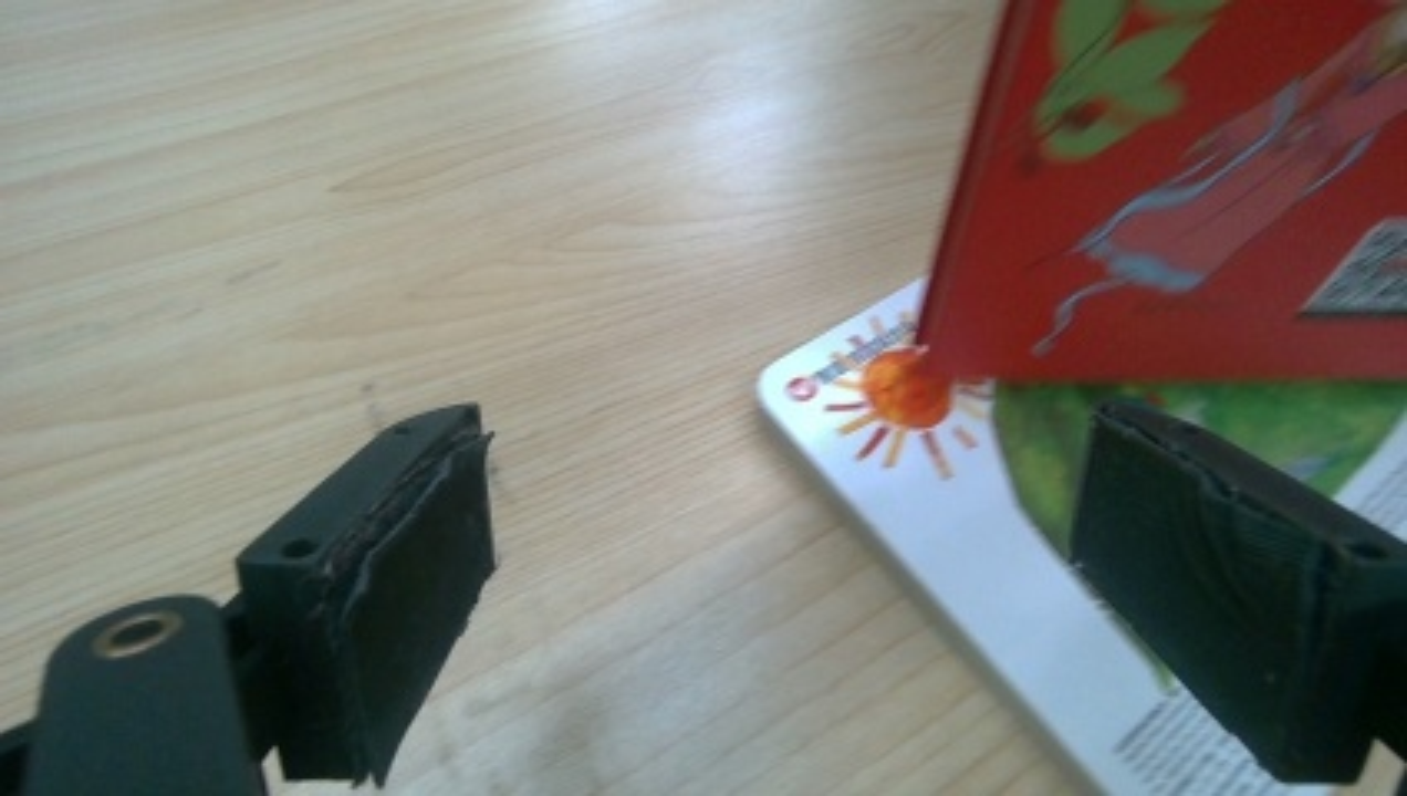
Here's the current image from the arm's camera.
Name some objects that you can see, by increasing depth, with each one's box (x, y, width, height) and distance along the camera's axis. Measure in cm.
- red book: [919, 0, 488, 381], 13.0 cm
- white children's book: [760, 282, 647, 511], 15.6 cm

